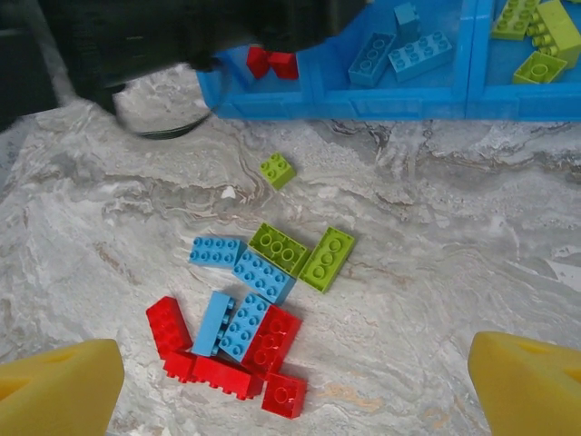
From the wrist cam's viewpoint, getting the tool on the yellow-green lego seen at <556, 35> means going up.
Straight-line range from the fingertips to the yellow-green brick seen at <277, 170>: 33.6cm.
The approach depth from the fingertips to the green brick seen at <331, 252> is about 24.4cm.
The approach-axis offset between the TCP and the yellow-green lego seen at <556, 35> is 30.5cm.
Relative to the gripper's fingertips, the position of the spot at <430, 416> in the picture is lower.
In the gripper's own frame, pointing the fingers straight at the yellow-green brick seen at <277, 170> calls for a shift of 1.7cm left and 5.4cm down.
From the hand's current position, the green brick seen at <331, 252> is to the right.
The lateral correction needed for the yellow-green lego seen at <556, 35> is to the right.
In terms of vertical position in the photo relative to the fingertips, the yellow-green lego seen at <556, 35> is further up.
